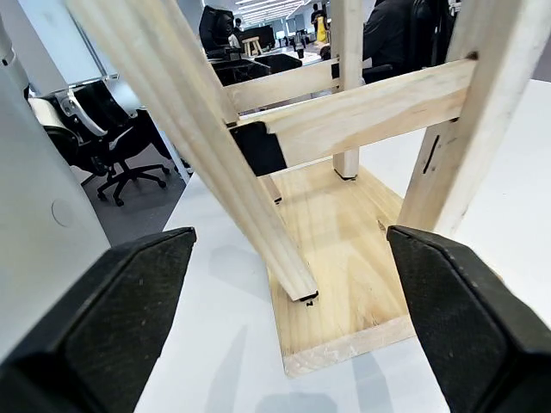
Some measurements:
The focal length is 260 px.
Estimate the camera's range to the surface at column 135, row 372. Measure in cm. 6.3 centimeters
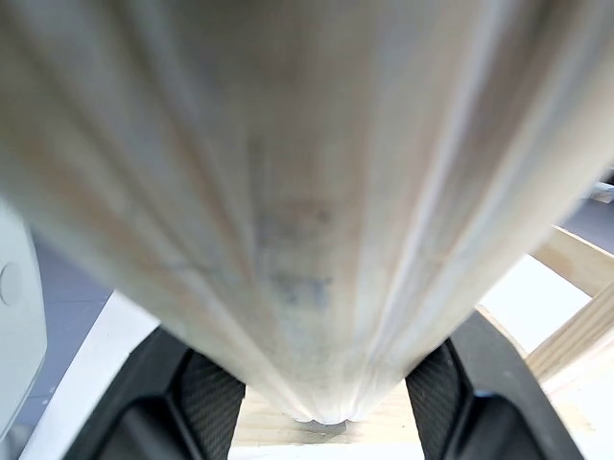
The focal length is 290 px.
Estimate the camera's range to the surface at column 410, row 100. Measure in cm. 6.3 centimeters
